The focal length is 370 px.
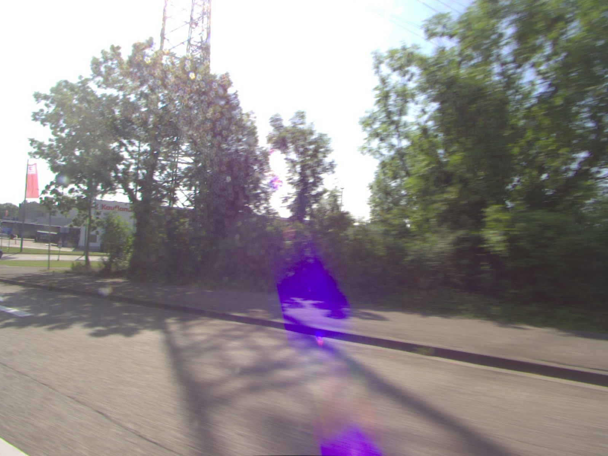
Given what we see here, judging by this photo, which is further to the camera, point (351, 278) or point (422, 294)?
point (351, 278)

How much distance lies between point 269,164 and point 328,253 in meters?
5.03

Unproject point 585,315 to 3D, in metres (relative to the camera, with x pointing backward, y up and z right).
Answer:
(-6.00, -1.33, 4.43)

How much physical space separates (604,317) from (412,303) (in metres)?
2.96

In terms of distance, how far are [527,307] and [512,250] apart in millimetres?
1000

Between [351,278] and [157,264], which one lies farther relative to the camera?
[157,264]

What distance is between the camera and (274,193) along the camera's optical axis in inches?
516

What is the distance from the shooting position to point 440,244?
772 centimetres

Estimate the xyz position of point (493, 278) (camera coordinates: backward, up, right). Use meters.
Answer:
(-7.39, -0.94, 3.69)

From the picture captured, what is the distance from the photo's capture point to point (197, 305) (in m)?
7.81

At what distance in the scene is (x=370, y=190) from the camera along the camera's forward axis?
18.4 m

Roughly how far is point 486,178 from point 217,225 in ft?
25.3

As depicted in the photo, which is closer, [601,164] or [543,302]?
[543,302]

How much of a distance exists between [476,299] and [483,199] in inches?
106

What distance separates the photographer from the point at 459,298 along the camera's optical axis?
7.34 metres

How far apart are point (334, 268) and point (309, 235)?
4.02ft

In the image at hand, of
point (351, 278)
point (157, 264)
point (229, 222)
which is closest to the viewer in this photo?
point (351, 278)

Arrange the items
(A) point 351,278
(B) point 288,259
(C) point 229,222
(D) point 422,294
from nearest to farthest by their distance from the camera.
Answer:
(D) point 422,294
(A) point 351,278
(B) point 288,259
(C) point 229,222

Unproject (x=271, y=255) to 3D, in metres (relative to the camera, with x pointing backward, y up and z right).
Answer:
(-11.66, -0.82, -1.02)

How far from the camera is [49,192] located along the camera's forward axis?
17.8 metres

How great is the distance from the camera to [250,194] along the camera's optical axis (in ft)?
46.6

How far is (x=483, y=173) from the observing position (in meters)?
8.70

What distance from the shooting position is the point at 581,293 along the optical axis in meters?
6.19
